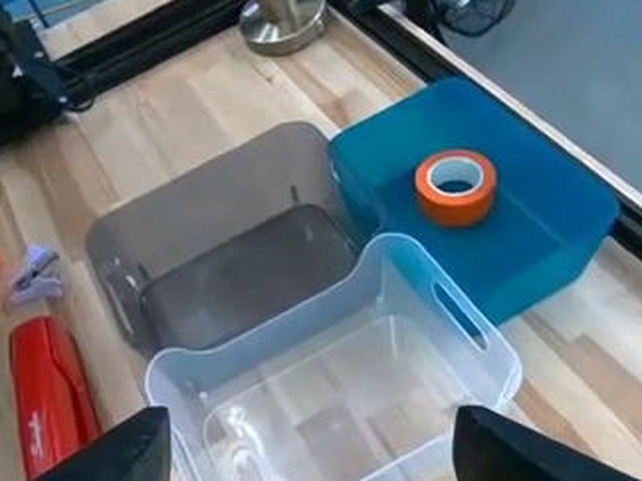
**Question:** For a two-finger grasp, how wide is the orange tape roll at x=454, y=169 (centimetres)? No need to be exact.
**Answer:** 6

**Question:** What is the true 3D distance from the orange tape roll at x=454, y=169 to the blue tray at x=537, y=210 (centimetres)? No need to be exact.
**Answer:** 7

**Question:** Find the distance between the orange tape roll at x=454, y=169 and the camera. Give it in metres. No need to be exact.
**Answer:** 0.52

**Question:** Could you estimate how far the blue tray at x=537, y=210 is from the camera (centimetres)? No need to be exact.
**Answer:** 49

